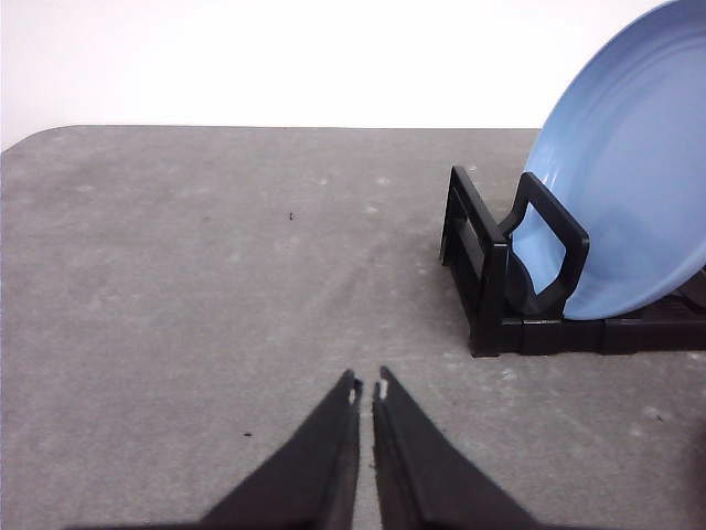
depth reading for point (103, 357) - 30.1 cm
depth reading for point (570, 245) - 29.2 cm
more distant: point (620, 398) or point (607, 479) - point (620, 398)
shallower of point (624, 231) and point (563, 155) - point (624, 231)
lens-to-point (573, 181) distance - 38.0 cm
3D distance between point (573, 181) and point (563, 155) - 2.3 cm
point-to-point distance point (620, 398)–point (624, 231) - 10.3 cm
